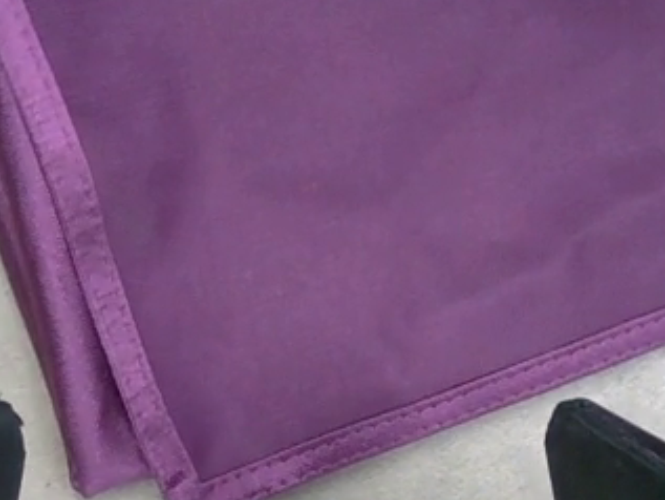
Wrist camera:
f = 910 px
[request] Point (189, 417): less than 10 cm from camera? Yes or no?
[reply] no
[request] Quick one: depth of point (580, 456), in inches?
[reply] Maybe 5.4 in.
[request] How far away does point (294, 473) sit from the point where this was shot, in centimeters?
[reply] About 18.6 cm.
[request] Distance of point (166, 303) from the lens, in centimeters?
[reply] Maybe 18.6 cm.
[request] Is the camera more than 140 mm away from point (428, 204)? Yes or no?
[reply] yes
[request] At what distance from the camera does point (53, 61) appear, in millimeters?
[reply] It's roughly 182 mm from the lens.
